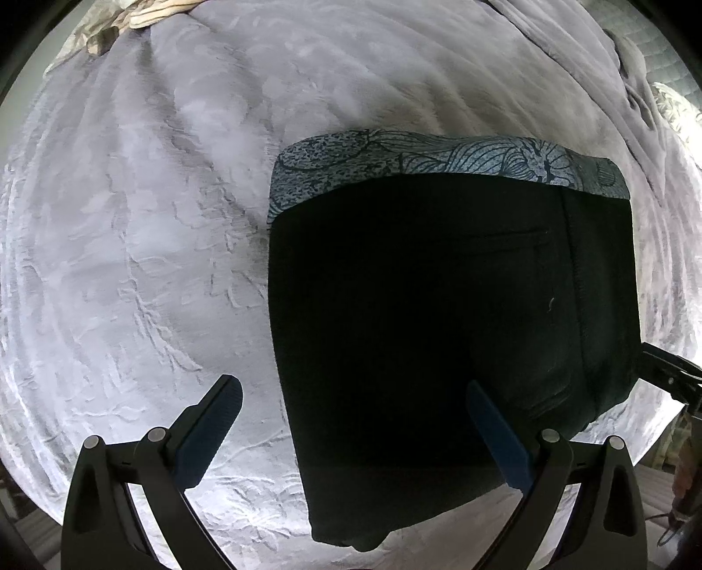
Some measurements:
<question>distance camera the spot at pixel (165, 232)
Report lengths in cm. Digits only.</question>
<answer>25.4</answer>
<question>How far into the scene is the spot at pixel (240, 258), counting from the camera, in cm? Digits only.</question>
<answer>26.7</answer>
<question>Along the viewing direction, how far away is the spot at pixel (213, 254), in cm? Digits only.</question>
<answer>26.3</answer>
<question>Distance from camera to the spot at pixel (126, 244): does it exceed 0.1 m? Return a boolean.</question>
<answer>True</answer>
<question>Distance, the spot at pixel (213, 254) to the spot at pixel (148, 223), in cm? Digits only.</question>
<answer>10.6</answer>
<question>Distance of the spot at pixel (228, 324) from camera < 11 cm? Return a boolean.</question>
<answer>False</answer>
